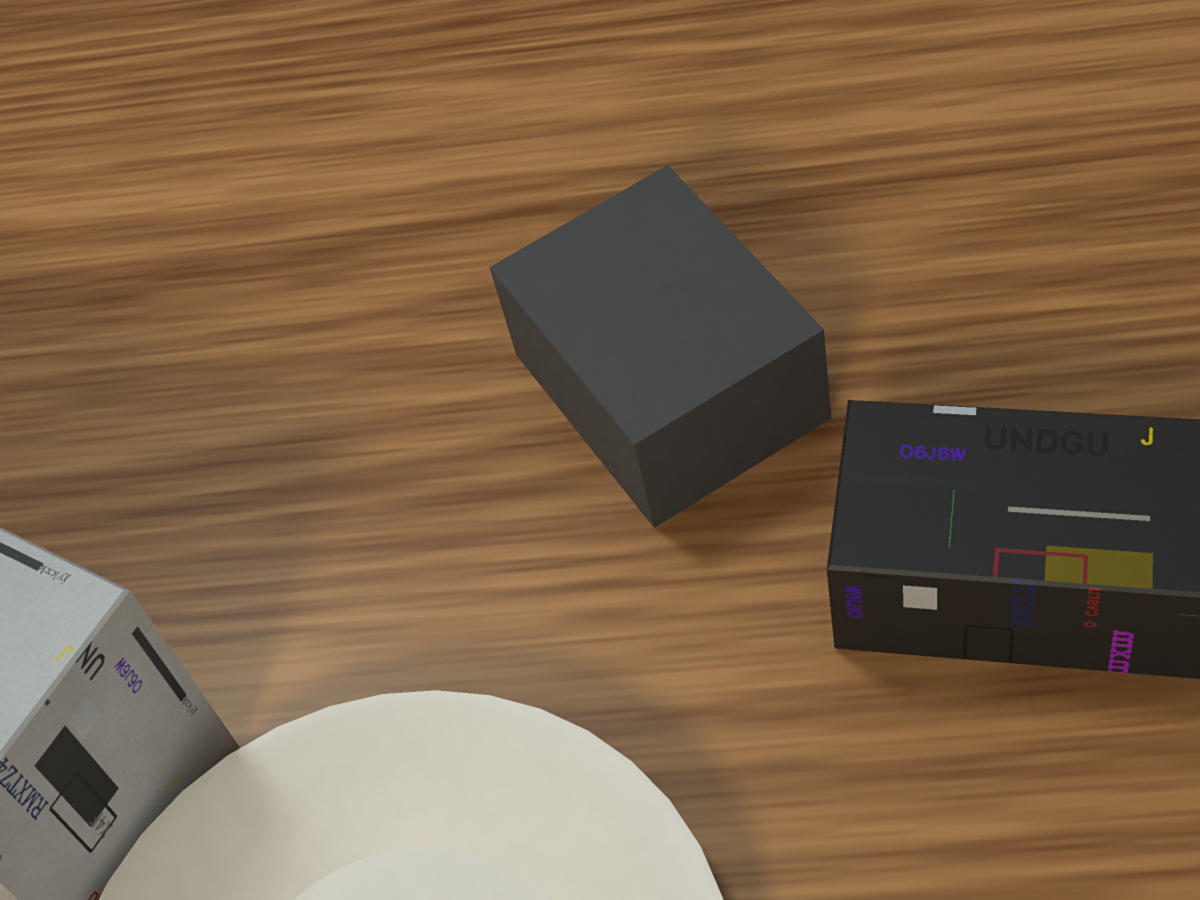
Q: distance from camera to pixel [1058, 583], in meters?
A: 0.395 metres
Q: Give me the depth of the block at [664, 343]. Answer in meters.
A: 0.447 metres
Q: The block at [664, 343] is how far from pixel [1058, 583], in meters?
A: 0.109 metres
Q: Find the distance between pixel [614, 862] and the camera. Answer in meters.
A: 0.402 metres
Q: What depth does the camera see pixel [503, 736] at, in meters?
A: 0.418 metres
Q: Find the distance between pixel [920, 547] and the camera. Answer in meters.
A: 0.405 metres
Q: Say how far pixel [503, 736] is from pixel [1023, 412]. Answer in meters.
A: 0.135 metres
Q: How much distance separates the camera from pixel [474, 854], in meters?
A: 0.416 metres
